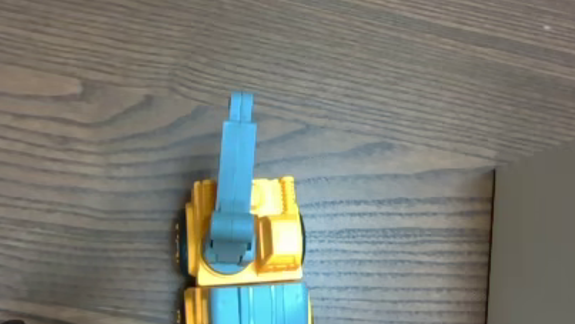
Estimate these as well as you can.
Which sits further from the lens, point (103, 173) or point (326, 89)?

Between point (326, 89) and point (103, 173), the object deeper in the scene is point (326, 89).

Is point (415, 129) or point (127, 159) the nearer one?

The nearer to the camera, of point (415, 129) and point (127, 159), is point (127, 159).

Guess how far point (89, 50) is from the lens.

Point (89, 50) has a depth from the camera of 26.5cm.

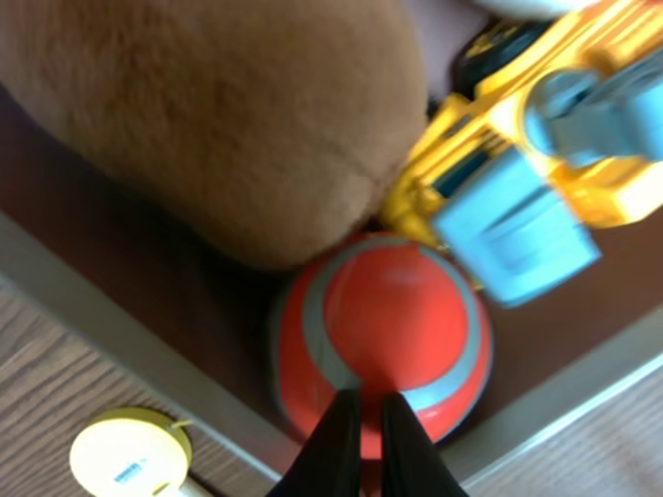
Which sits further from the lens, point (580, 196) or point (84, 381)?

Between point (84, 381) and point (580, 196), the object deeper in the scene is point (84, 381).

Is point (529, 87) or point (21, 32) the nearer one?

The nearer to the camera, of point (529, 87) and point (21, 32), is point (21, 32).

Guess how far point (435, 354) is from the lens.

Point (435, 354) has a depth from the camera of 9.5cm.

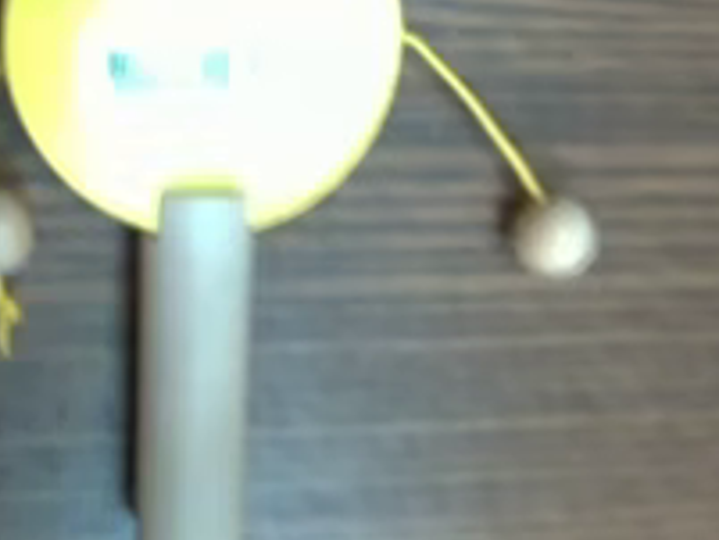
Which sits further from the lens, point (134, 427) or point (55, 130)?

Between point (55, 130) and point (134, 427), the object deeper in the scene is point (134, 427).

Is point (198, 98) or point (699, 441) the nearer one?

The nearer to the camera, of point (198, 98) and point (699, 441), is point (198, 98).

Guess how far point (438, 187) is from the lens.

Point (438, 187) has a depth from the camera of 17.1cm.

